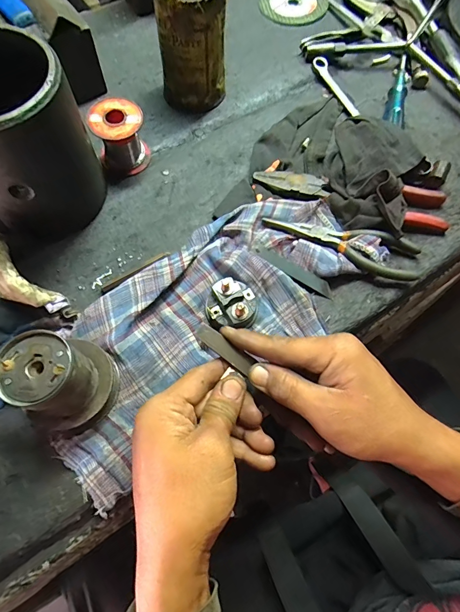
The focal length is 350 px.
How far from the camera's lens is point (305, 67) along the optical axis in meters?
0.477

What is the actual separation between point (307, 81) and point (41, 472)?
21.03 inches

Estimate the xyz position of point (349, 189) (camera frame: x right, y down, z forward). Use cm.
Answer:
(12.4, -12.1, 36.6)

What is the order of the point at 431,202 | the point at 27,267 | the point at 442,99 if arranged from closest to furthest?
the point at 27,267 → the point at 431,202 → the point at 442,99

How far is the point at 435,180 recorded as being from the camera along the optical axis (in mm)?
380

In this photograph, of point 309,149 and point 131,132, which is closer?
point 131,132

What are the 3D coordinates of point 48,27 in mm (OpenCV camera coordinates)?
(-184, -283, 359)

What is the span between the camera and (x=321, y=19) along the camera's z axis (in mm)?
531

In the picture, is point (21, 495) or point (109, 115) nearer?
point (21, 495)

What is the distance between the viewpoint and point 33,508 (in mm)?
266

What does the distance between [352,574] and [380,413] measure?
1.025 ft

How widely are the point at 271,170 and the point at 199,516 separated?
332mm

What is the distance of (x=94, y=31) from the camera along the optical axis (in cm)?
49.7

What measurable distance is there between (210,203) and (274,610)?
43.6cm

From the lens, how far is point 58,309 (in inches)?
12.20

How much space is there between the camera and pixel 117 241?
0.361 m

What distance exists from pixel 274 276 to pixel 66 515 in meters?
0.257

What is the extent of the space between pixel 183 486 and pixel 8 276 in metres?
0.222

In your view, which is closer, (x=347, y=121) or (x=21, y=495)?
(x=21, y=495)

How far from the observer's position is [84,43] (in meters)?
0.388

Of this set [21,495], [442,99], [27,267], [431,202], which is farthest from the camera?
[442,99]

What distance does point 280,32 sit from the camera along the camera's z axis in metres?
0.514

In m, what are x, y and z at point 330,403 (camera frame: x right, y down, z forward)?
(0.066, 0.064, 0.232)
